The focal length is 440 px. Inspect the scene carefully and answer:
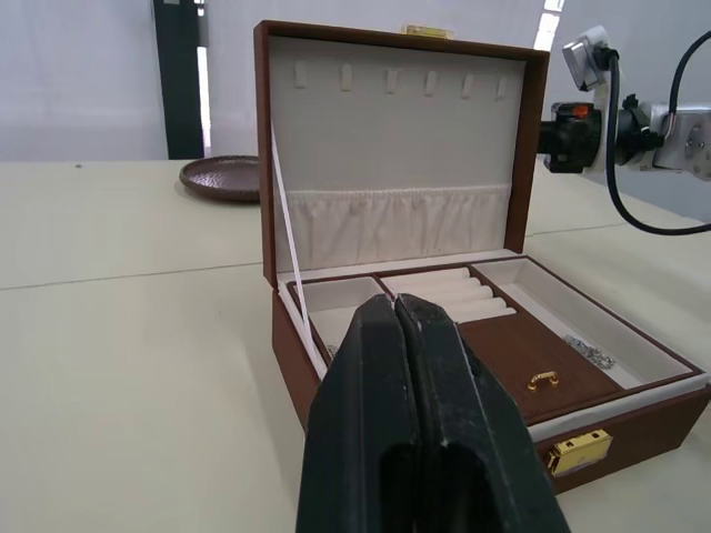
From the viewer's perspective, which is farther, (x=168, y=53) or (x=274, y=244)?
(x=168, y=53)

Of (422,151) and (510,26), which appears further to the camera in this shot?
(510,26)

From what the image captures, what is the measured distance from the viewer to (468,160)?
37.4 centimetres

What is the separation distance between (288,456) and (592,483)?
0.618 feet

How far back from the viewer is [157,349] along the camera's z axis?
328 mm

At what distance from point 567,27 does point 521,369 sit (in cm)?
97.5

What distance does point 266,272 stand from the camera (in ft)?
1.08

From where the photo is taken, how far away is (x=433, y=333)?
7.5cm

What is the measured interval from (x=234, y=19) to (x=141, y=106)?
0.703 feet

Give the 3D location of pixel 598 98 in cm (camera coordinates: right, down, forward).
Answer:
(21.0, -14.5, 37.7)

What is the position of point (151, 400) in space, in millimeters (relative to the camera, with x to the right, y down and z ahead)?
(-136, 90, 289)

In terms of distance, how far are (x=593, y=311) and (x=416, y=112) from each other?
20.4 cm

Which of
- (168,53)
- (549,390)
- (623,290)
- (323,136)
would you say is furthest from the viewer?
(168,53)

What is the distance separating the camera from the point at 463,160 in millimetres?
373

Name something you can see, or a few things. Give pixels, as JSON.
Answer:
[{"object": "jewelry box", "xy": [294, 364]}]

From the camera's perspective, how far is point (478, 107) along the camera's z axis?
14.20 inches

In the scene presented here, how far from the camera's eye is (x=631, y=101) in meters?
0.38

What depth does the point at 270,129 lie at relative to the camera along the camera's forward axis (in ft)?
0.94
